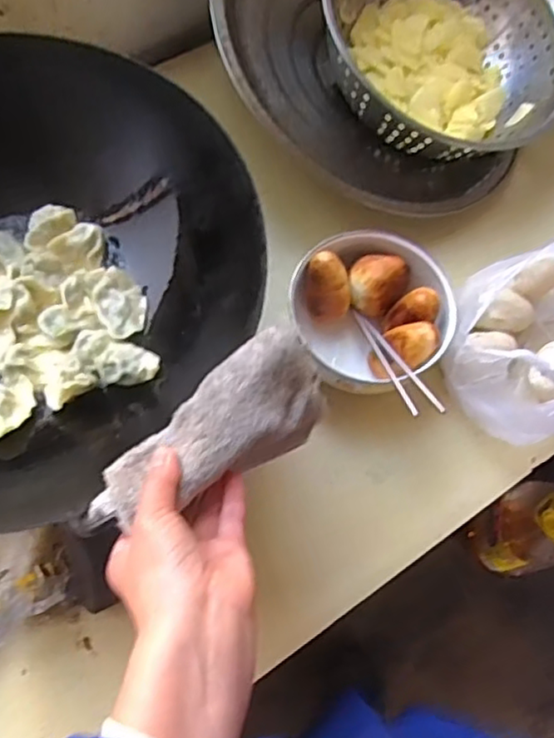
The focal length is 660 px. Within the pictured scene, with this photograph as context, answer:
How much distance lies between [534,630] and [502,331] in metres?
0.885

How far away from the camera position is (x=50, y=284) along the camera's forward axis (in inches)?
24.86

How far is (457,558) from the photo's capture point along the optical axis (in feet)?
4.549

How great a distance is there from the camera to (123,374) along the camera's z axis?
0.585 meters

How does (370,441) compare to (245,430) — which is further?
(370,441)

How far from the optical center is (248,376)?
0.434 metres

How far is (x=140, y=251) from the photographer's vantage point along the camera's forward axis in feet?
2.195

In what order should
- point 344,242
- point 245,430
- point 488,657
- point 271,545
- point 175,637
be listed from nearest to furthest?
point 175,637 → point 245,430 → point 271,545 → point 344,242 → point 488,657

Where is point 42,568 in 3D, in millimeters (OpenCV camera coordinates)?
(-226, 192, 615)

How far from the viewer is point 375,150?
0.829m

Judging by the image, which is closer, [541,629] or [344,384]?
[344,384]

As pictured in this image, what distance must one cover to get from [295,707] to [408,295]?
1.067 m

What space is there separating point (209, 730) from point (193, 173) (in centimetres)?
47.5

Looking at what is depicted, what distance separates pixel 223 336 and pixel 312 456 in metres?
0.207

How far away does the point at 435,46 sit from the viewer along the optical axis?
0.877 m

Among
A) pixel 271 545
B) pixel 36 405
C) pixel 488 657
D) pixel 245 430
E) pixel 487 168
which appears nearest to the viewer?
pixel 245 430

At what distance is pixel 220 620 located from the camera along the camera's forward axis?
341 millimetres

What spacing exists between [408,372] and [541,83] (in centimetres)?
42.8

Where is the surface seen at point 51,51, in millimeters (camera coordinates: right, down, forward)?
(-203, -282, 613)

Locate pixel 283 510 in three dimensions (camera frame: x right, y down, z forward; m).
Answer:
(0.007, 0.150, 0.682)

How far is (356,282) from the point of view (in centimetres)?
73.0

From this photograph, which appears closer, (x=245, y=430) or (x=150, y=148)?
(x=245, y=430)

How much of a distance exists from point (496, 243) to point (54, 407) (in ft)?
1.956
